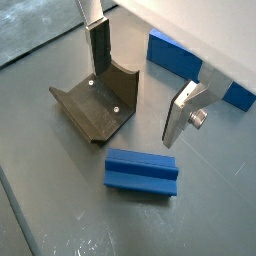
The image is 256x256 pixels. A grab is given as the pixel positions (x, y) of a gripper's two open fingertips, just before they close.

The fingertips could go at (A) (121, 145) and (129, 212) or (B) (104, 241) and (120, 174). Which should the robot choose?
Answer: A

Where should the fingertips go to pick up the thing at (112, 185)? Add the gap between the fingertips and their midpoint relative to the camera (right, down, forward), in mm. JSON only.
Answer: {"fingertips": [[135, 146], [140, 215]], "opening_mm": 82, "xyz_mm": [19, 56, 234]}

